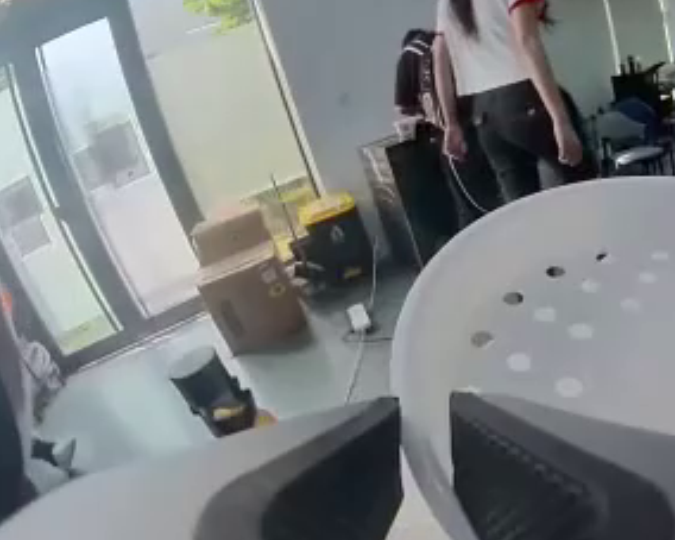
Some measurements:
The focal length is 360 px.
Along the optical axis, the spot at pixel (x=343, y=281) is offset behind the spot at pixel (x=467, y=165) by 1.02 metres.
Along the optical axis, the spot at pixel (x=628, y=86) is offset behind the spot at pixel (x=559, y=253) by 2.43 metres.
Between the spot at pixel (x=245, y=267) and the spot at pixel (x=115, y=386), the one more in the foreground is the spot at pixel (x=245, y=267).
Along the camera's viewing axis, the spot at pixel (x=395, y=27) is 2.31 metres out.
